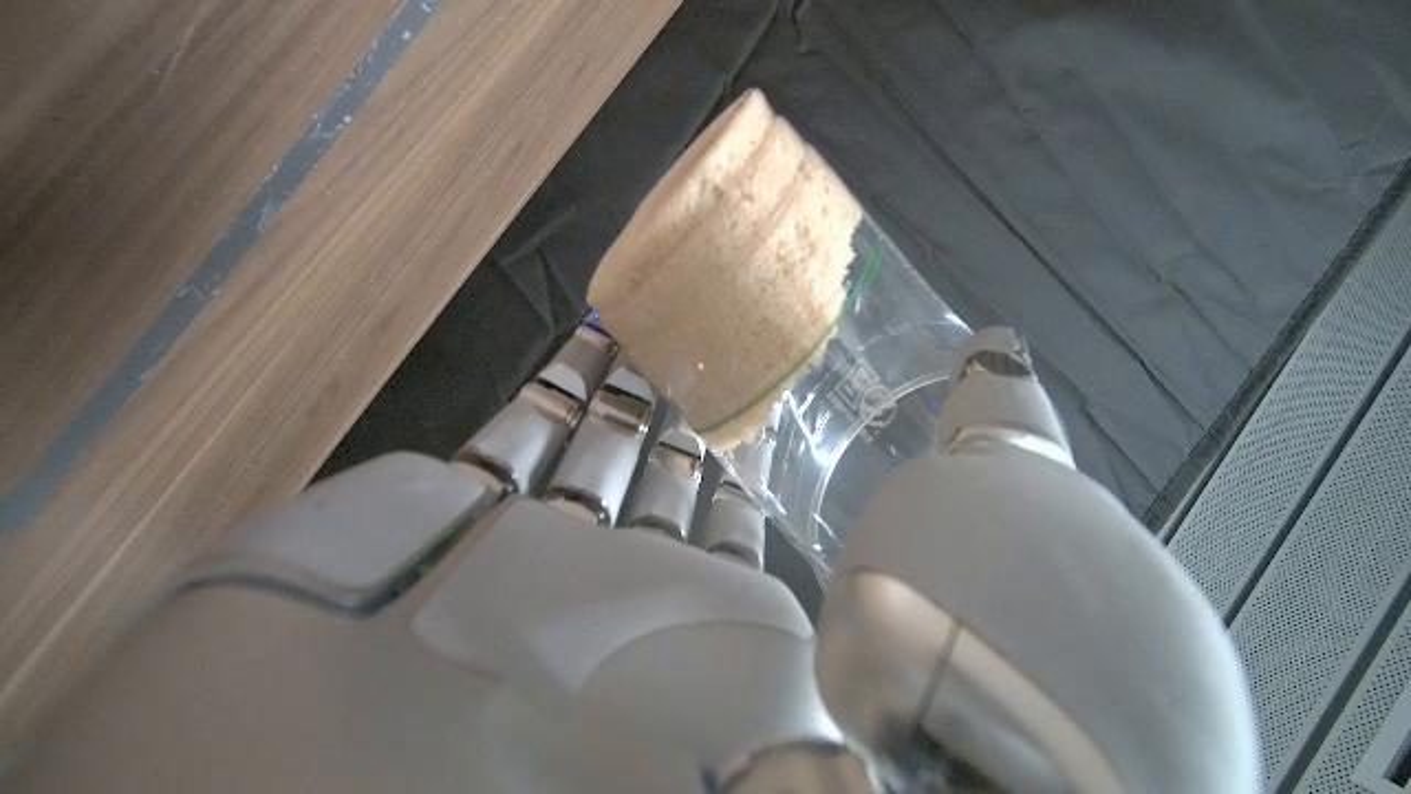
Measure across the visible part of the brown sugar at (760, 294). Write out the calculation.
Actual span ≈ 4.5 cm
Edge pixels: (654, 187), (819, 353)
Span in pixels = √((819 − 654)² + (353 − 187)²) = 234 px
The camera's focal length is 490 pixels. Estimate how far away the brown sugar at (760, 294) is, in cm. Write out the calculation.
Distance from the camera = focal length × actual span ÷ span in pixels = 490 × 4.5 ÷ 234 = 9.4 cm
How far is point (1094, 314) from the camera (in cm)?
62.9
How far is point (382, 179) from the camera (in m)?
0.280
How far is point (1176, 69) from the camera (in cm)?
61.1
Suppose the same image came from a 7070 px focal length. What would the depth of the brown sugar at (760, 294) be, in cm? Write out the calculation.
Distance from the camera = focal length × actual span ÷ span in pixels = 7070 × 4.5 ÷ 234 = 136.0 cm
